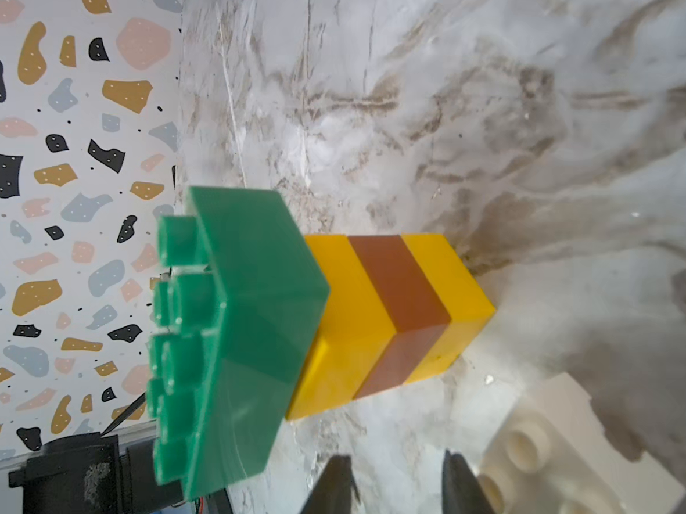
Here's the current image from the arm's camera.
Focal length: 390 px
What's the planar correction from the current tool axis to the green brick at pixel (241, 299)?
A. 0.025 m left / 0.054 m down B. 0.025 m right / 0.054 m down C. 0.025 m right / 0.054 m up D. 0.025 m left / 0.054 m up
Answer: D
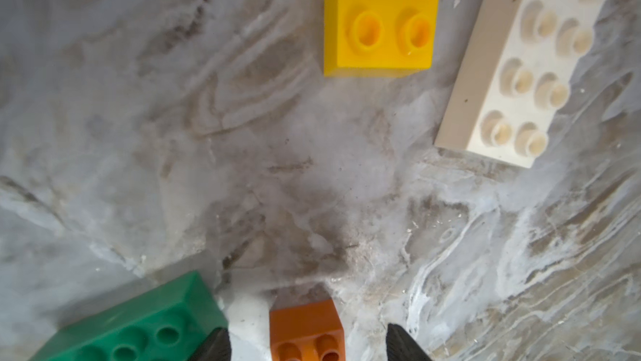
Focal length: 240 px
What's the planar correction from the current tool axis to the small yellow brick at pixel (381, 9)?
A. 0.022 m left / 0.103 m up B. 0.022 m right / 0.103 m down C. 0.022 m left / 0.103 m down D. 0.022 m right / 0.103 m up
Answer: D
